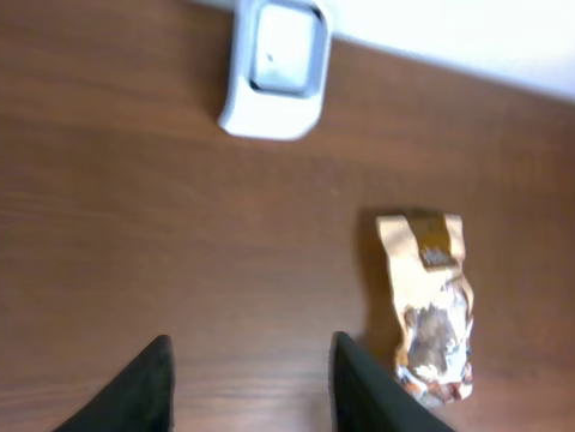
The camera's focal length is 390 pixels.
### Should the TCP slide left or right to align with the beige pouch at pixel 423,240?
right

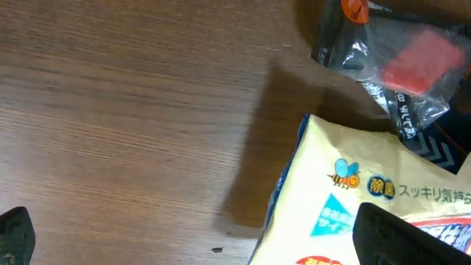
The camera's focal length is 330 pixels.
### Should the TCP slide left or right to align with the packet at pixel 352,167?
right

